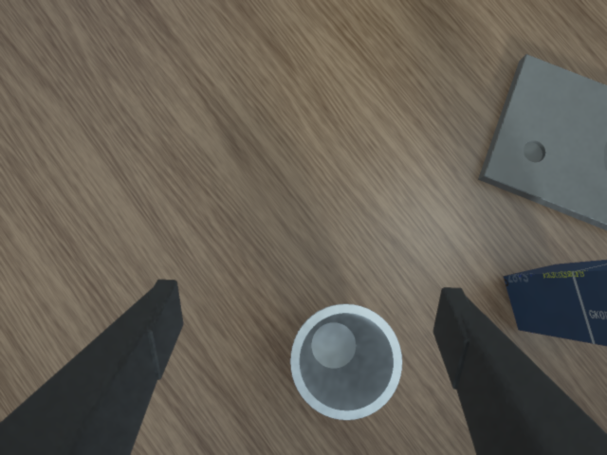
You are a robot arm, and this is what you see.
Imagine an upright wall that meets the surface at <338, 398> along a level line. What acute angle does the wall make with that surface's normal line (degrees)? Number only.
84
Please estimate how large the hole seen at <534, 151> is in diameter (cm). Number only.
1.4
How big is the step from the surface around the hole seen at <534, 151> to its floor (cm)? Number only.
0.4
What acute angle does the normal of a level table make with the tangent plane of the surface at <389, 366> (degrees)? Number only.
5
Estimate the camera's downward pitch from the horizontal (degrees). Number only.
82
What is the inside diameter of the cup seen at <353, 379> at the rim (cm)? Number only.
4.4
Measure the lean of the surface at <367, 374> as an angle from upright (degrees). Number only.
10
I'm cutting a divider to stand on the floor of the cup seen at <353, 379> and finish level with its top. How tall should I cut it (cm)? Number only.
5.6
